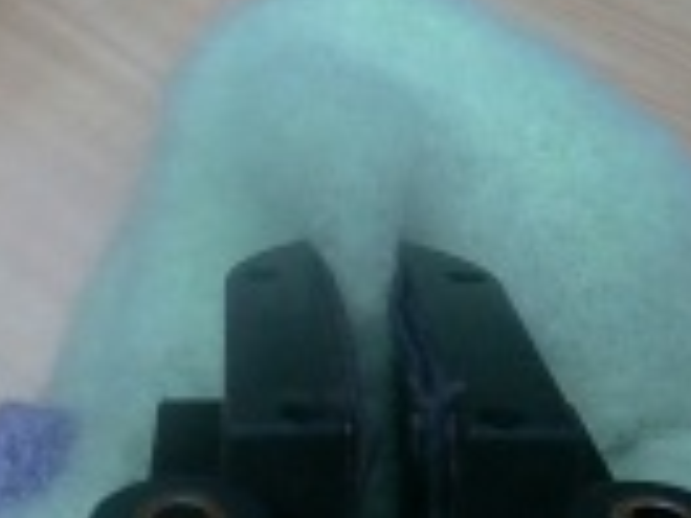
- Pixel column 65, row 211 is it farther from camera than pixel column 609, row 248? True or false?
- true
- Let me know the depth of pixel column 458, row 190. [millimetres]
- 98 millimeters
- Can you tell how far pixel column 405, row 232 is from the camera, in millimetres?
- 98 millimeters
